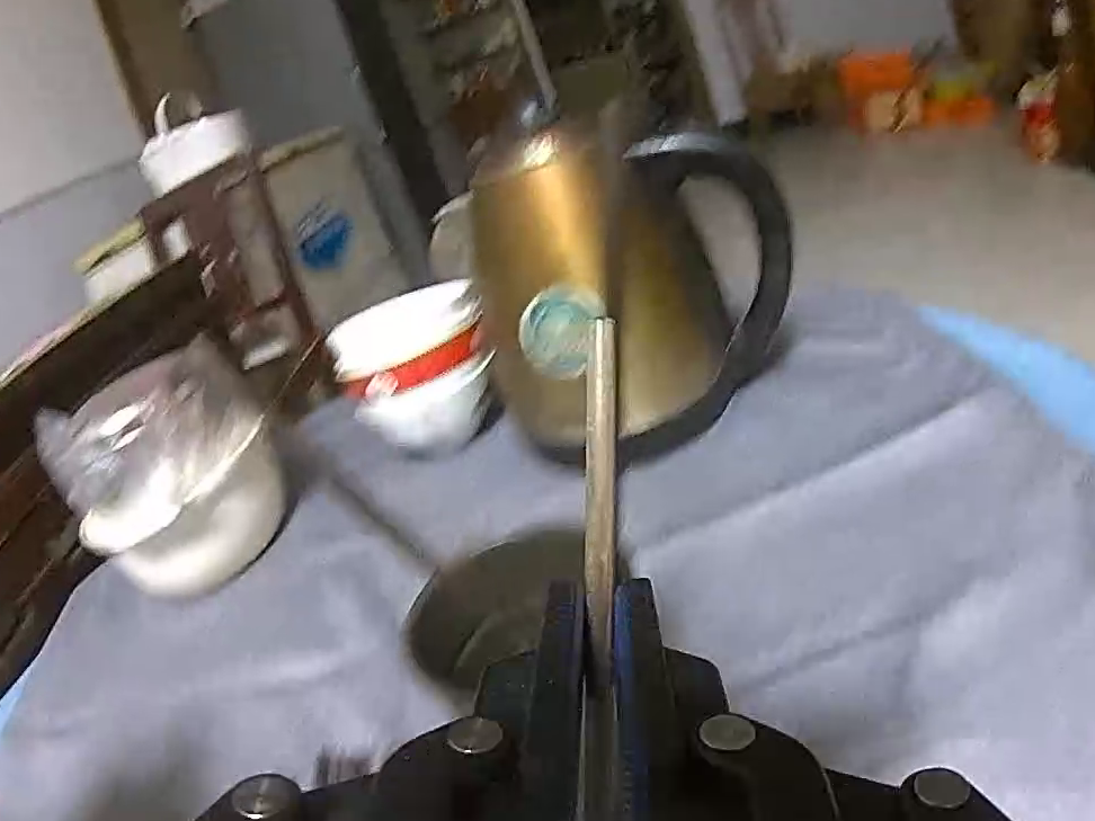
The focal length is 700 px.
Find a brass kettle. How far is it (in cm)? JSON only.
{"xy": [568, 223], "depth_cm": 38.3}
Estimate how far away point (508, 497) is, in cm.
45.3
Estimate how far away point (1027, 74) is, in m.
3.281
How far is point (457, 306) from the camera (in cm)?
48.7
